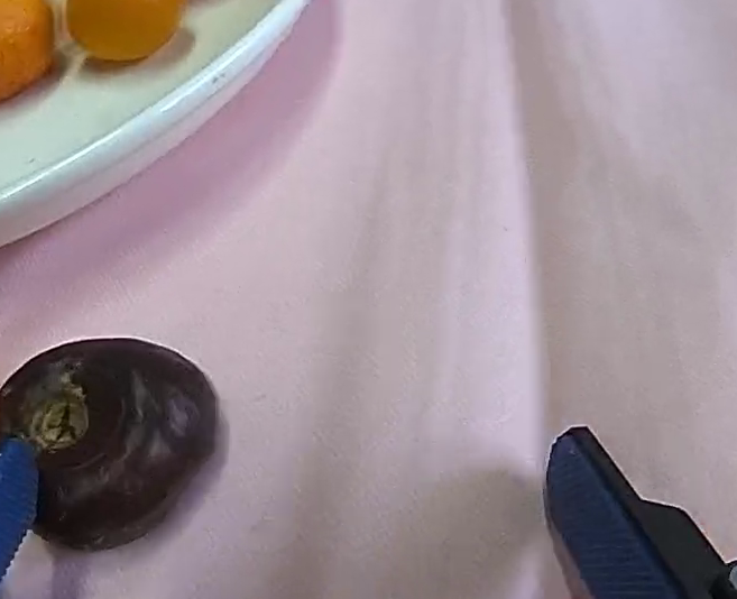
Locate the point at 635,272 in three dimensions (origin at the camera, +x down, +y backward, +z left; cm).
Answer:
(-0.5, -14.6, -5.9)

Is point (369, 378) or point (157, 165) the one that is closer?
point (369, 378)

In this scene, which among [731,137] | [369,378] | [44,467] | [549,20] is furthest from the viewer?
[549,20]

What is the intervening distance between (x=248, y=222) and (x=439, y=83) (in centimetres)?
7.2

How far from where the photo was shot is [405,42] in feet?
0.68

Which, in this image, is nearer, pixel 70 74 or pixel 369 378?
pixel 369 378

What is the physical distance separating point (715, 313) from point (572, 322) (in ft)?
0.10

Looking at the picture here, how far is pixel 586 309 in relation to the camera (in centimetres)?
14.4

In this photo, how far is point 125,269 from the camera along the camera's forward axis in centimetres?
16.3

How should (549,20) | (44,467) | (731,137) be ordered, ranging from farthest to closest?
(549,20) → (731,137) → (44,467)

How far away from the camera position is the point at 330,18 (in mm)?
220

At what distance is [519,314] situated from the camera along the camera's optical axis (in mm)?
146

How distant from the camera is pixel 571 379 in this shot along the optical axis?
135 mm

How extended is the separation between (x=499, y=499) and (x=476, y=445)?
0.039ft

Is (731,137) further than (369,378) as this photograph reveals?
Yes

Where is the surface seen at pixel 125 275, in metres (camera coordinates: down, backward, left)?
(-0.005, -0.162, 0.060)

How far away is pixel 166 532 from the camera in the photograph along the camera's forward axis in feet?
0.41

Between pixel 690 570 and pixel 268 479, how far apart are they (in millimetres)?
81

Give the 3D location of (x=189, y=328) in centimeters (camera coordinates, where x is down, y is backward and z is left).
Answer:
(0.7, -15.3, 4.0)

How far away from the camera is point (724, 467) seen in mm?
116

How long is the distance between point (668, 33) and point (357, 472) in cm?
16.4

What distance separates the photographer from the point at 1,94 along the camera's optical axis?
18.8 cm

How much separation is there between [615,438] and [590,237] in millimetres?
50
